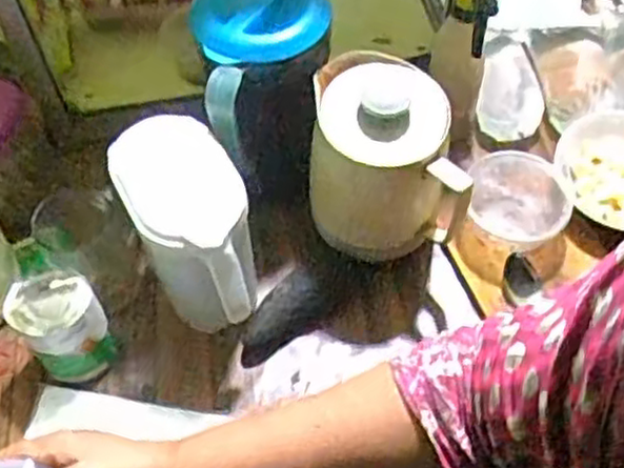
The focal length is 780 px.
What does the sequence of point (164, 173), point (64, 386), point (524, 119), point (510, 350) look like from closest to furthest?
point (510, 350)
point (164, 173)
point (64, 386)
point (524, 119)

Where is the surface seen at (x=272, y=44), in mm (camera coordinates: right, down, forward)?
(-34, -163, 676)

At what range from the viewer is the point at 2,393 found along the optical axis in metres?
0.761

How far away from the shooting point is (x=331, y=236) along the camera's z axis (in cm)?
80.7

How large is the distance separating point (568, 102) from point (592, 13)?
0.604 feet

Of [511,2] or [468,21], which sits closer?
[468,21]

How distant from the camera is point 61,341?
706 millimetres

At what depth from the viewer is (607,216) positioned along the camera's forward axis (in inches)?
32.10

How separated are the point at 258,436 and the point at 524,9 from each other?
2.762ft

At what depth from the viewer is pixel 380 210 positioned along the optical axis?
30.09 inches

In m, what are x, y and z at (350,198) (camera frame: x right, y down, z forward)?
(0.038, -0.035, 0.757)

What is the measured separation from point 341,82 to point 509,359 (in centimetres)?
37.5

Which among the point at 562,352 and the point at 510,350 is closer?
the point at 562,352

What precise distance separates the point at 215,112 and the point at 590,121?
0.423m

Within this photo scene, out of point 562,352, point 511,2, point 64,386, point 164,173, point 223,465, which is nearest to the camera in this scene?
point 562,352

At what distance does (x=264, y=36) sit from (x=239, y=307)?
0.238m

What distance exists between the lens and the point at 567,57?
0.913 m

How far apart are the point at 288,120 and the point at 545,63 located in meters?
0.372

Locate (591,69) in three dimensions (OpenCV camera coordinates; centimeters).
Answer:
(33.1, -19.4, 90.8)

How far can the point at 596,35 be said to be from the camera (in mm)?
914

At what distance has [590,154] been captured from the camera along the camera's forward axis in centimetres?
83.8

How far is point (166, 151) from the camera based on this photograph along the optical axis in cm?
68.0

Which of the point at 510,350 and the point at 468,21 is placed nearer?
the point at 510,350
